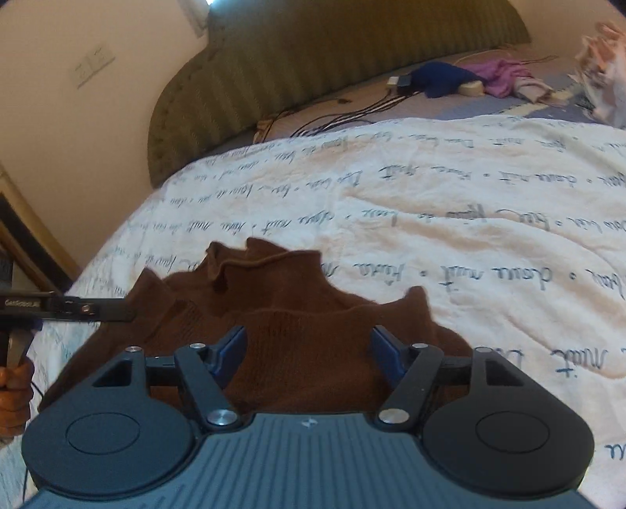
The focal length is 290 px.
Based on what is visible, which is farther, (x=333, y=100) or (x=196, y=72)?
(x=333, y=100)

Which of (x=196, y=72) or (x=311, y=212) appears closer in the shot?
(x=311, y=212)

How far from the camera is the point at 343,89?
0.915 m

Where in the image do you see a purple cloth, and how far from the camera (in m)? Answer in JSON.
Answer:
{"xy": [505, 74], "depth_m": 0.508}

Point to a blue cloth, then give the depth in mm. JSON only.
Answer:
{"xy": [442, 80], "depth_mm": 602}

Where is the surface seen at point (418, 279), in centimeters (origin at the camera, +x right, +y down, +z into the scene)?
(8.3, 1.3, 21.5)

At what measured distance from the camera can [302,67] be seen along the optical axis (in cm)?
82.9

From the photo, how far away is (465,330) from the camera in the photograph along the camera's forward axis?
0.173 metres

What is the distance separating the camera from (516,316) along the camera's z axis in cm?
15.9

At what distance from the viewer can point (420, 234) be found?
0.240 metres

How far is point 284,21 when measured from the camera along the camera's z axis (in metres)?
0.715

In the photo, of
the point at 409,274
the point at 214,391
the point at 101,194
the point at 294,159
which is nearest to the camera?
the point at 214,391

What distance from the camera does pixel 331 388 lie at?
5.69 inches

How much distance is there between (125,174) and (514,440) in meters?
1.095

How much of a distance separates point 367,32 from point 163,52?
0.718 m

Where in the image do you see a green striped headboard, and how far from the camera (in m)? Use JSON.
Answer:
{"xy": [313, 67], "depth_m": 0.838}

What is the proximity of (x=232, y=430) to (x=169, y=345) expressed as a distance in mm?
212

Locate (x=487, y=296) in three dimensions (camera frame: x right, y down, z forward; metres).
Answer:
(0.126, 0.025, 0.179)

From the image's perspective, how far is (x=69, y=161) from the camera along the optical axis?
2.328 ft

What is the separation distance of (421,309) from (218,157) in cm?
51.3
